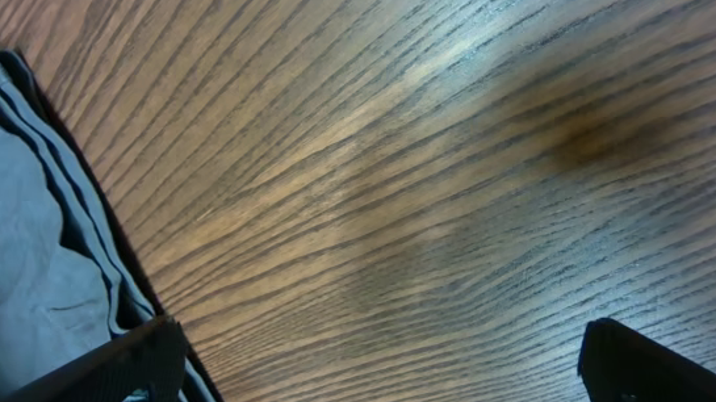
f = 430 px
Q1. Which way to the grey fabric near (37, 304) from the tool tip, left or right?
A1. Left

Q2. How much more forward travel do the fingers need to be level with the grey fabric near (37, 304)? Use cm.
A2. About 11.2 centimetres

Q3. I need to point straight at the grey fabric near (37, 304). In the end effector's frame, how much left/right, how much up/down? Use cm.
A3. 19.2 centimetres left and 8.7 centimetres down

